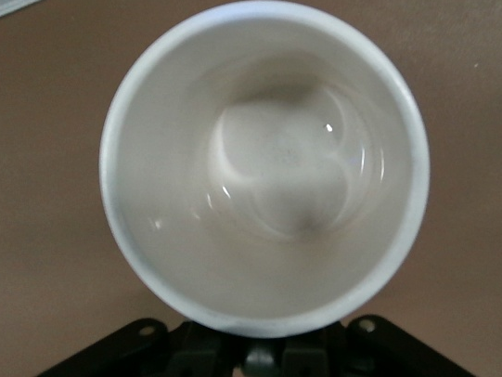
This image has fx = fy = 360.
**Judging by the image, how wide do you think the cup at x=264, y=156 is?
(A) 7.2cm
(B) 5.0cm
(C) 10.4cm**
C

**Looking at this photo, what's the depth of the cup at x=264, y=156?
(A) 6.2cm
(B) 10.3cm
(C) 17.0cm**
C

